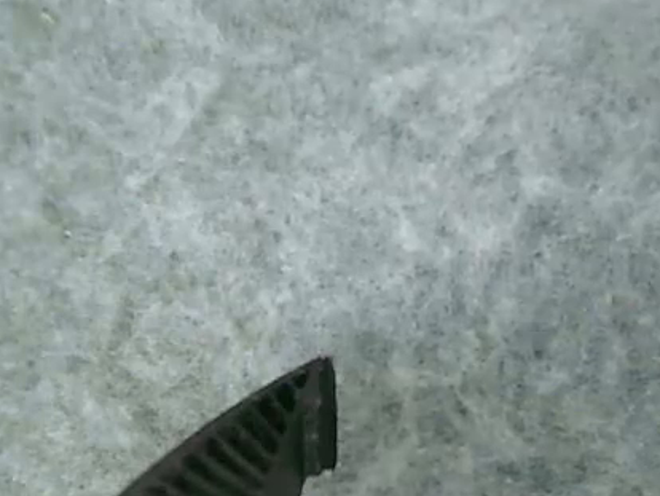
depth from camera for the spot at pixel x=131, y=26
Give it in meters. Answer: 0.127 meters
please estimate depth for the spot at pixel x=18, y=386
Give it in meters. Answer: 0.131 meters
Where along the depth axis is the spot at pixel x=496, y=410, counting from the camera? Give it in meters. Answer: 0.131 meters
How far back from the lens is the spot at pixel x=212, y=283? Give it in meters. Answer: 0.130 meters
